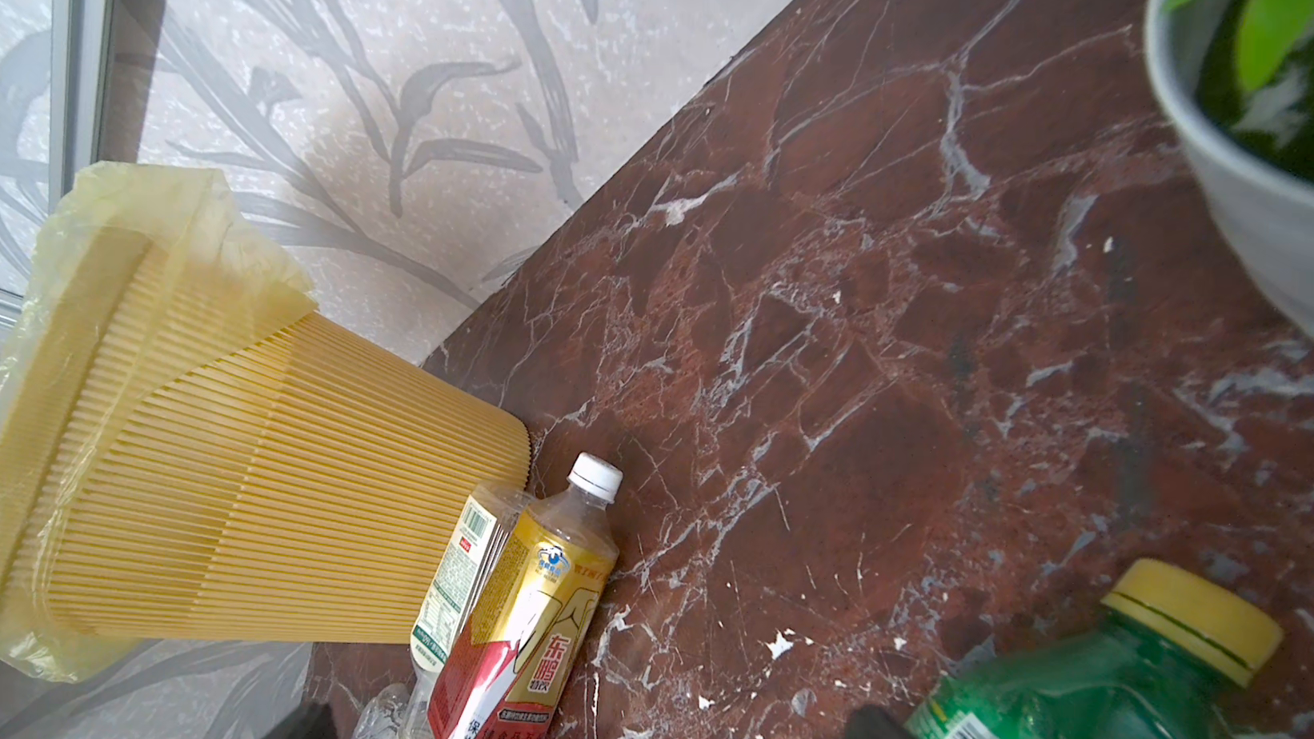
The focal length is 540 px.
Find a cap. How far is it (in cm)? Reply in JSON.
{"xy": [1163, 597], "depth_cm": 14.8}
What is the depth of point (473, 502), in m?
0.382
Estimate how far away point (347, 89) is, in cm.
47.5
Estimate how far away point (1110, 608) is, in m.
0.156
